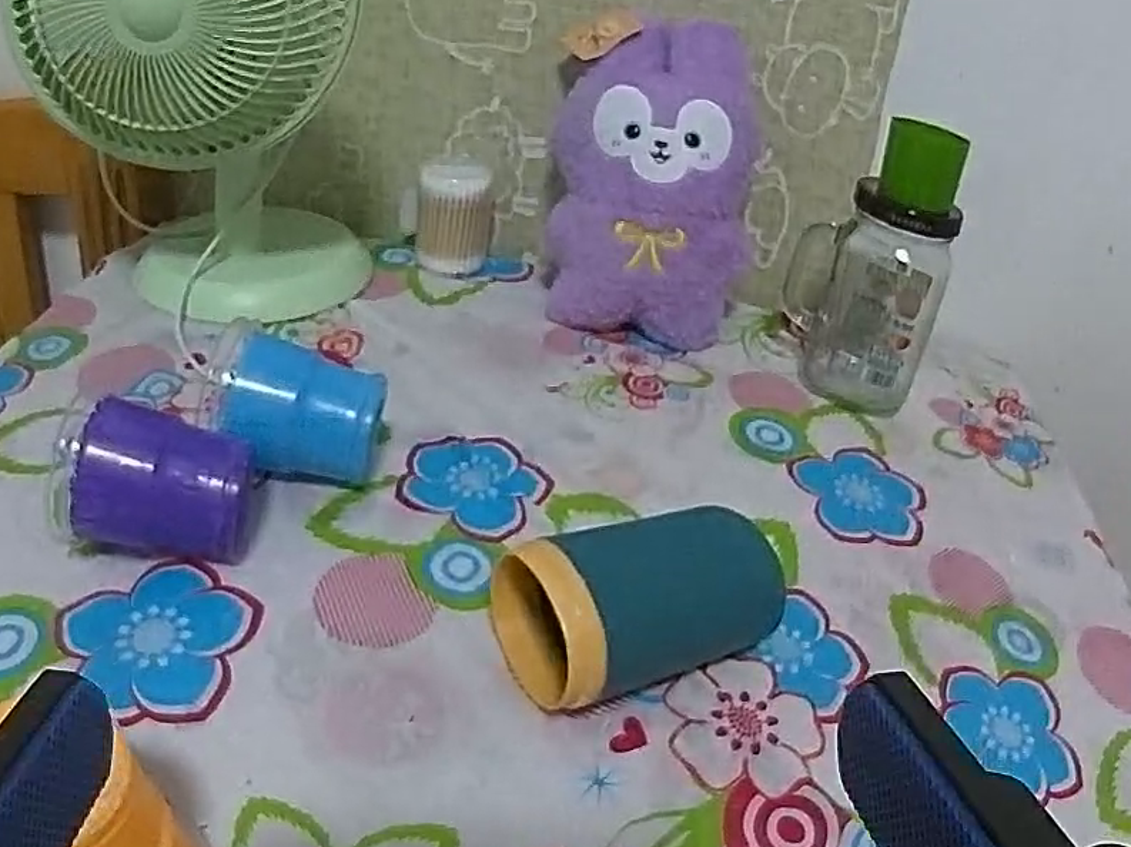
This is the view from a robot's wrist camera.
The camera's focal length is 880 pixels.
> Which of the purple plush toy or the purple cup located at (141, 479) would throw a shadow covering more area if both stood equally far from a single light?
the purple plush toy
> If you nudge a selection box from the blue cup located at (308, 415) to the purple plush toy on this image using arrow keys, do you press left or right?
right
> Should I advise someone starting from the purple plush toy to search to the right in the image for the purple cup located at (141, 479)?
no
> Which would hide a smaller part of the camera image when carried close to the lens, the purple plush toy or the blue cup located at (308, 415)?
the blue cup
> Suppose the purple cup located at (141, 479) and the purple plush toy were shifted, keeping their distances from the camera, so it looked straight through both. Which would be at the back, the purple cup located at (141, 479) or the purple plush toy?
the purple plush toy
